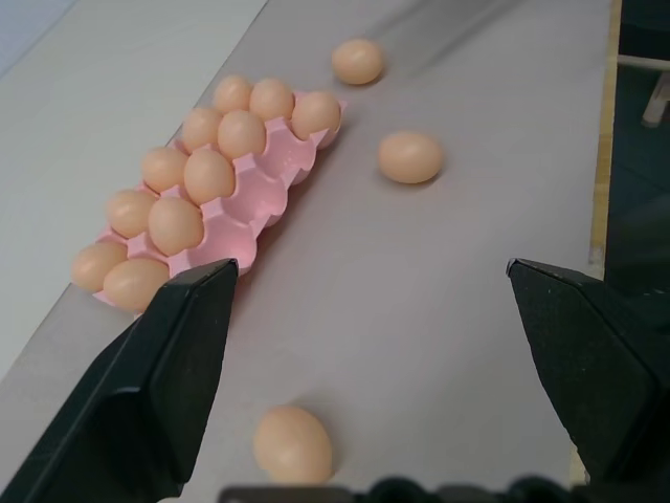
**Question:** What is the real-world size of the smooth pale orange-tan egg @ (91, 264) at its longest? Answer in a sentence.
**Answer:** It's 1.5 inches long.

**Question:** the depth at the smooth pale orange-tan egg @ (91, 264)? Tell me briefly.
**Answer:** 11.5 inches or so.

**Question:** Estimate how far the egg carton @ (233, 219) lies from the smooth pale orange-tan egg @ (91, 264) in the physical scene. Tell me briefly.
**Answer:** Looks like 4.2 inches.

